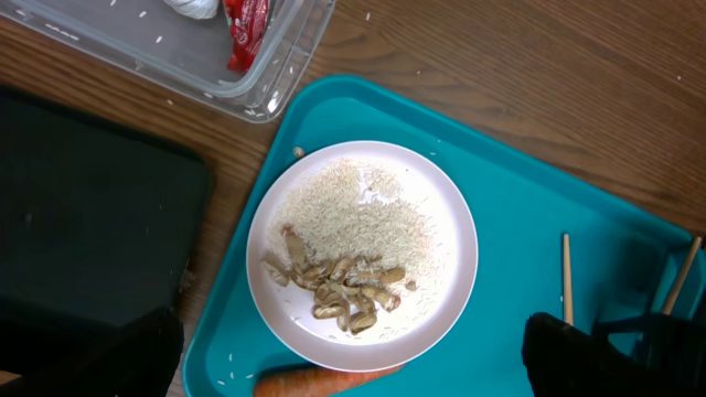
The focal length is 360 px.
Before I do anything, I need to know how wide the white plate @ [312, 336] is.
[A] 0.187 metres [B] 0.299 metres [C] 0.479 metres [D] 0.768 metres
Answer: [A] 0.187 metres
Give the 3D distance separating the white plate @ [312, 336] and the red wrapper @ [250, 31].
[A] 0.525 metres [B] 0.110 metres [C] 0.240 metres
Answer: [C] 0.240 metres
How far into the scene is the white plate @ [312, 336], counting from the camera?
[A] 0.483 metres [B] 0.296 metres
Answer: [B] 0.296 metres
